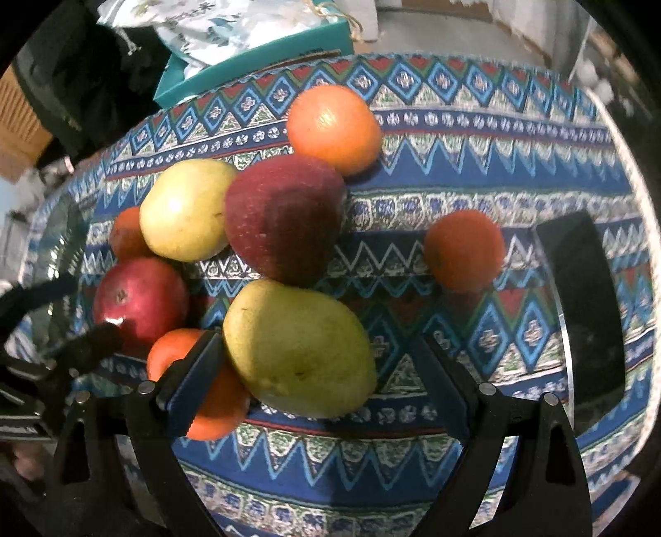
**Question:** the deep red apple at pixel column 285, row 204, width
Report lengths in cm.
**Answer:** about 5.5 cm

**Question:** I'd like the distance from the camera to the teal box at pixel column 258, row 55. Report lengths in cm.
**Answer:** about 27.9 cm

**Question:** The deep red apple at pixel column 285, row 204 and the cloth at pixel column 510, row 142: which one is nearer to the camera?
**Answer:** the deep red apple

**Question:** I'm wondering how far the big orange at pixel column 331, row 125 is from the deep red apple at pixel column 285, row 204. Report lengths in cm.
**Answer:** about 5.9 cm

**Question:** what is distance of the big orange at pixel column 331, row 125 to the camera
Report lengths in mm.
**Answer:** about 125 mm

